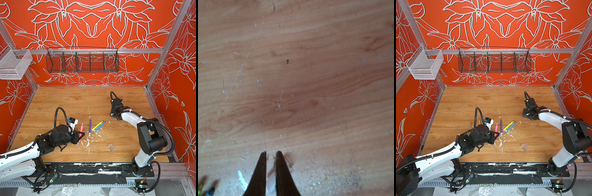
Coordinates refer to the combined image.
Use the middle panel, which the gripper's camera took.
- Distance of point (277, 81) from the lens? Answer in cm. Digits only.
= 14.8
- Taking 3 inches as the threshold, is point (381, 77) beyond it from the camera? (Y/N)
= Y.
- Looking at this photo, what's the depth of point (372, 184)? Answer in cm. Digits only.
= 16.1
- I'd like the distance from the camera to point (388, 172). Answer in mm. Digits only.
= 164
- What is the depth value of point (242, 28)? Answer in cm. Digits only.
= 14.4
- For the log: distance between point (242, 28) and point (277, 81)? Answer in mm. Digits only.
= 89
